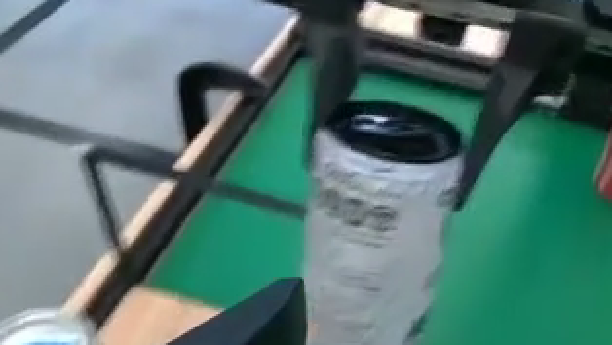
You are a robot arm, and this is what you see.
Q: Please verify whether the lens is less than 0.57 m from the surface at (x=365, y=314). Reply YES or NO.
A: YES.
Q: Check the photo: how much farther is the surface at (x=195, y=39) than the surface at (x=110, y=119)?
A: 0.32 m.
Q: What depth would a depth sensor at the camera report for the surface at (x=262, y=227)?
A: 0.60 m.
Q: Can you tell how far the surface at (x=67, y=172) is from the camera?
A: 1.86 m.
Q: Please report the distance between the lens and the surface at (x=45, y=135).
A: 1.97 m.
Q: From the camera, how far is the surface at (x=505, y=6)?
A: 0.25 m.
